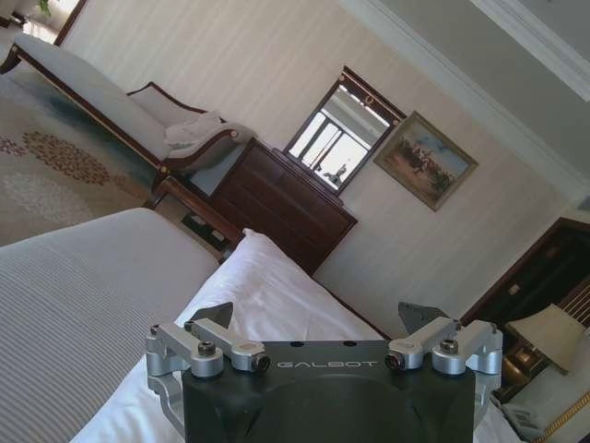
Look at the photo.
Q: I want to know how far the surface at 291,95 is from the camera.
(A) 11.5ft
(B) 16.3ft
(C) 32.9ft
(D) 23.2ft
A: A
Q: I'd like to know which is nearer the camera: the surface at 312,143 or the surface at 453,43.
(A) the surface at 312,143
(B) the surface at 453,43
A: B
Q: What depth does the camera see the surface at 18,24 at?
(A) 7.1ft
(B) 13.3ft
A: B
